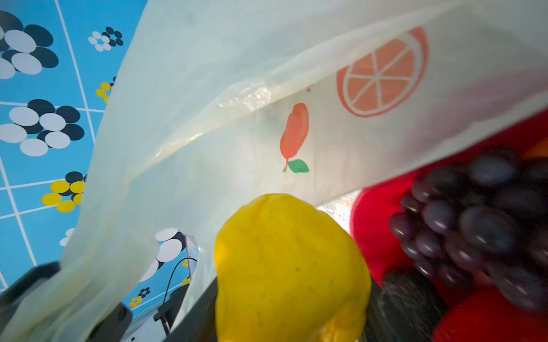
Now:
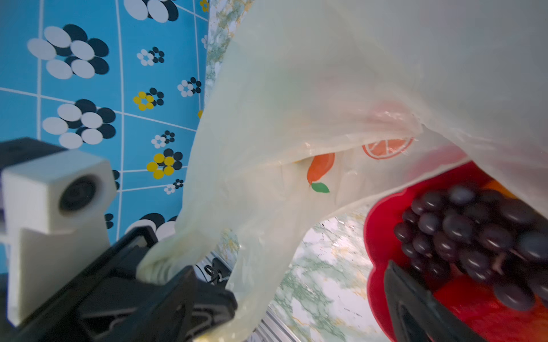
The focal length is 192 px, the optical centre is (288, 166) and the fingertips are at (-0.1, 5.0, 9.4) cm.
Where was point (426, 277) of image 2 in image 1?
[437, 285]
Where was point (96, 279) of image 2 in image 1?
out of view
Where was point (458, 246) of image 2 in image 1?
[485, 256]
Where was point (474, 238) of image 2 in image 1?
[519, 248]
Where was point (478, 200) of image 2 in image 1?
[521, 178]
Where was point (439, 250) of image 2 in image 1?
[454, 258]
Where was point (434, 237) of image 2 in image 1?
[447, 239]
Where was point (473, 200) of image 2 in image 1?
[511, 179]
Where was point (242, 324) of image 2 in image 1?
out of view
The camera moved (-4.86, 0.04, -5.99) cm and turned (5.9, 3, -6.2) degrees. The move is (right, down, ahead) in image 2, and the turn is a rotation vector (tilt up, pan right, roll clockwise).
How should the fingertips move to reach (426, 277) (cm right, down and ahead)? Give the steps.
Match in image 1: (437, 285)
Lens distortion: small
With the camera's turn undone = (437, 285) rotated by (-5.9, -3, 6.2) degrees = (417, 325)
Parallax in y = 325 - 277 = 48 px
Pixels from centre = 325 - 166 = 159 px
Depth = (focal length * move down - pixels from centre * move ahead) / parallax = (192 * 0.04 - 159 * (-5.99)) / 48 = (7.68 - (-952.41)) / 48 = 960.09 / 48 = 20.0 cm
Right of the camera ~ 14.3 cm
Down from the camera ~ 10.9 cm
Offset = (right, down, depth) - fingertips = (14.3, 10.9, 20.0) - (-0.1, 5.0, 9.4) = (14.4, 5.9, 10.6) cm
Between the fingers? no
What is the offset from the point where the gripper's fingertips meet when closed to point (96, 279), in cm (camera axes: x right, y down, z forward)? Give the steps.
Match in image 1: out of view, so can't triangulate
Estimated depth ~ 11.6 cm
Right of the camera ~ -11.7 cm
Down from the camera ~ 6.4 cm
Offset = (right, down, depth) - fingertips = (-11.7, 6.4, 11.6) - (-0.1, 5.0, 9.4) = (-11.6, 1.4, 2.2) cm
Between the fingers? no
